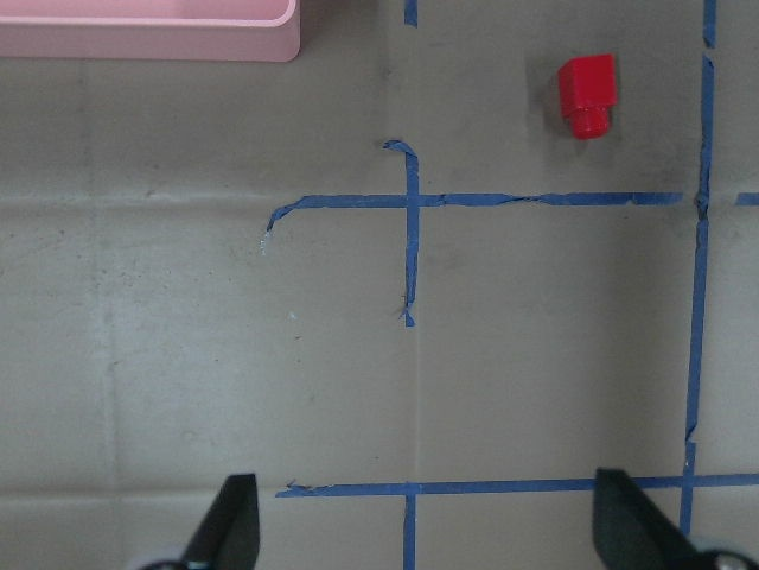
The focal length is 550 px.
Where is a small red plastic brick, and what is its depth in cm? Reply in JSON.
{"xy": [586, 77], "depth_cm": 40.5}
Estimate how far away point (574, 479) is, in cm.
47.0
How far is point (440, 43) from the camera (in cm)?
43.0
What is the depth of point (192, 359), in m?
0.447
